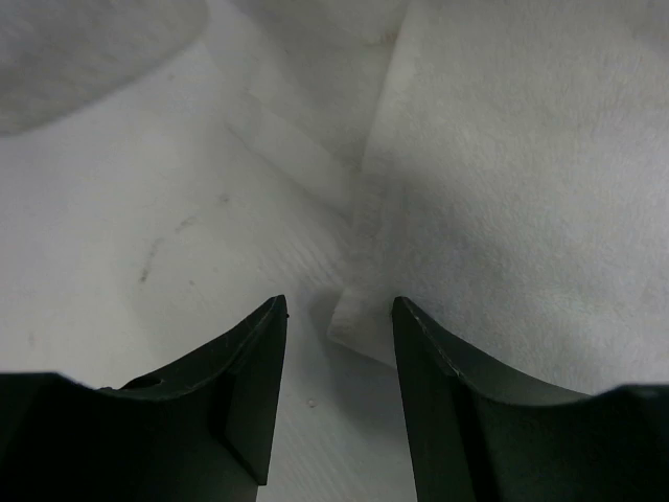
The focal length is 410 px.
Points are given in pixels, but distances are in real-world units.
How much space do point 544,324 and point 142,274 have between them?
17.0 cm

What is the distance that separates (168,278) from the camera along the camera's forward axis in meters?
0.185

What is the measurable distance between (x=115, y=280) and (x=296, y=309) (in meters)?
0.094

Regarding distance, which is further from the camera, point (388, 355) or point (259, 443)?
point (388, 355)

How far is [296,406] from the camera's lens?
0.168m

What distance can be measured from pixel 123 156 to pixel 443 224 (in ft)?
0.490

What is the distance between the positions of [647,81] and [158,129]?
189 millimetres

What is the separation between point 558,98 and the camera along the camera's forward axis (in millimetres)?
138

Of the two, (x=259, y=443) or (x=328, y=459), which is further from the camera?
(x=328, y=459)

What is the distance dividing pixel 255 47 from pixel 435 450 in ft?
0.536

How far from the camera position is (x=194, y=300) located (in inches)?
7.13

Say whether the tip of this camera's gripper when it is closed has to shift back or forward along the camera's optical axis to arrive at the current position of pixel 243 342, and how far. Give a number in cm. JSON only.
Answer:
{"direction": "back", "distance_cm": 5.1}

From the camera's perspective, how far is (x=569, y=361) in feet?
0.455

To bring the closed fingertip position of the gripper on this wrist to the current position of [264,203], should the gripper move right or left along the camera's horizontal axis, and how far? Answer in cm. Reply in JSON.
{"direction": "left", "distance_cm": 3.1}

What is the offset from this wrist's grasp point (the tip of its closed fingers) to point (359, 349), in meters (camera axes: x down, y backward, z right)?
(0.018, -0.010, 0.008)

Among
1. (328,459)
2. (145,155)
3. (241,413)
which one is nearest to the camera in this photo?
(241,413)

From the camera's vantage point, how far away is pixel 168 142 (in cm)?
18.3

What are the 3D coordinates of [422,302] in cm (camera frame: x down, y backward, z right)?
(1.7, -15.2, 3.0)

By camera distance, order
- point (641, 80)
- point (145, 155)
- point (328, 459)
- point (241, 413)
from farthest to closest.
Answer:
point (145, 155)
point (328, 459)
point (641, 80)
point (241, 413)

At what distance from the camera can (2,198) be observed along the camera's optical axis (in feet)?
0.705

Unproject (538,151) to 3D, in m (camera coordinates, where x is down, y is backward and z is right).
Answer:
(-0.036, -0.140, 0.067)

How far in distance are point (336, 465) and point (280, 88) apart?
0.506ft

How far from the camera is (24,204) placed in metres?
0.210

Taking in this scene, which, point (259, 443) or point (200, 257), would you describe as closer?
point (259, 443)

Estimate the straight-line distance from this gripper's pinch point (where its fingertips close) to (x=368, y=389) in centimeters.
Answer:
3.6

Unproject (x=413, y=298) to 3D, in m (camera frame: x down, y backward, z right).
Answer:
(0.015, -0.153, 0.026)

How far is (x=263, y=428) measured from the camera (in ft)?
0.354
